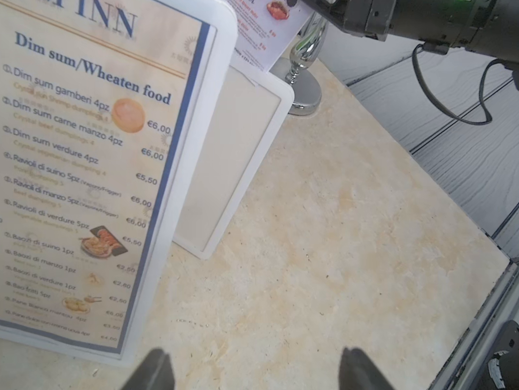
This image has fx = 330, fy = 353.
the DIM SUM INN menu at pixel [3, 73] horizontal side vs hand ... left
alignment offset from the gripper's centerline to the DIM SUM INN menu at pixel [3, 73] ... left: 130 mm; up: 54 mm
